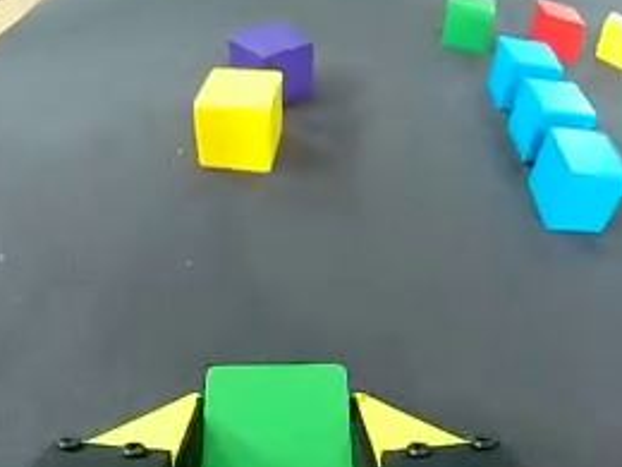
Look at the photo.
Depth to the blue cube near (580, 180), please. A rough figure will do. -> 0.17 metres
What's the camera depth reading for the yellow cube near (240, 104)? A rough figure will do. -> 0.19 metres
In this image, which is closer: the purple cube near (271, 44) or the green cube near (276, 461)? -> The green cube
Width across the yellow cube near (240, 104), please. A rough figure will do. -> 0.03 metres
